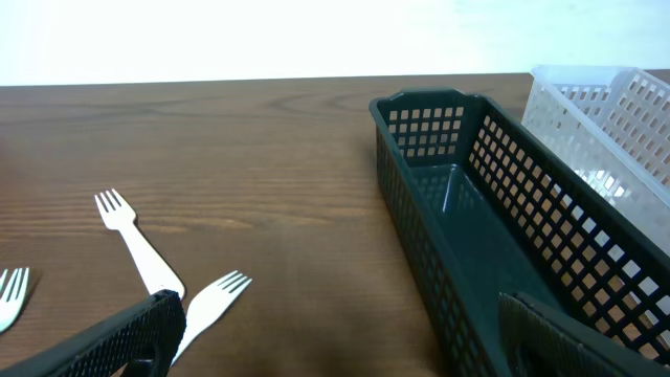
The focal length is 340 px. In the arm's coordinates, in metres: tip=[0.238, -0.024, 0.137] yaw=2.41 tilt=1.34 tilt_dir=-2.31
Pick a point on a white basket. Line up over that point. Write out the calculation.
White basket: pixel (601, 141)
Going straight down, the gripper lands: below the image
Error right in the image ≈ 0.225 m
Error up in the image ≈ 0.194 m
Image right, in the arm's axes = (cos(yaw), sin(yaw)) = (cos(2.41), sin(2.41)) = (-0.744, 0.668)
Image up, in the arm's axes = (-sin(yaw), cos(yaw)) = (-0.668, -0.744)
Move = error right · image right + error up · image up = 0.225 · (-0.744, 0.668) + 0.194 · (-0.668, -0.744) = (-0.297, 0.006) m
New position = tip + move = (0.238, -0.024) + (-0.297, 0.006) = (-0.059, -0.018) m
Distance to move = √((-0.297)² + 0.006²) = 0.297 m
Lined up already (within 0.02 m)? 0.297 ≥ 0.02, so no
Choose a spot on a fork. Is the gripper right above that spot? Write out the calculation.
Fork: pixel (210, 303)
Going straight down, the gripper lands: below the image
Error right in the image ≈ -0.091 m
Error up in the image ≈ 0.090 m
Image right, in the arm's axes = (cos(yaw), sin(yaw)) = (cos(2.41), sin(2.41)) = (-0.744, 0.668)
Image up, in the arm's axes = (-sin(yaw), cos(yaw)) = (-0.668, -0.744)
Move = error right · image right + error up · image up = -0.091 · (-0.744, 0.668) + 0.090 · (-0.668, -0.744) = (0.008, -0.128) m
New position = tip + move = (0.238, -0.024) + (0.008, -0.128) = (0.246, -0.152) m
Distance to move = √(0.008² + (-0.128)²) = 0.128 m
Lined up (within 0.02 m)? 0.128 ≥ 0.02, so no
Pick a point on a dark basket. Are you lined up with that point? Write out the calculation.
Dark basket: pixel (508, 228)
Going straight down, the gripper lands: below the image
Error right in the image ≈ 0.164 m
Error up in the image ≈ 0.170 m
Image right, in the arm's axes = (cos(yaw), sin(yaw)) = (cos(2.41), sin(2.41)) = (-0.744, 0.668)
Image up, in the arm's axes = (-sin(yaw), cos(yaw)) = (-0.668, -0.744)
Move = error right · image right + error up · image up = 0.164 · (-0.744, 0.668) + 0.170 · (-0.668, -0.744) = (-0.236, -0.017) m
New position = tip + move = (0.238, -0.024) + (-0.236, -0.017) = (0.002, -0.041) m
Distance to move = √((-0.236)² + (-0.017)²) = 0.237 m
Lined up (within 0.02 m)? 0.237 ≥ 0.02, so no
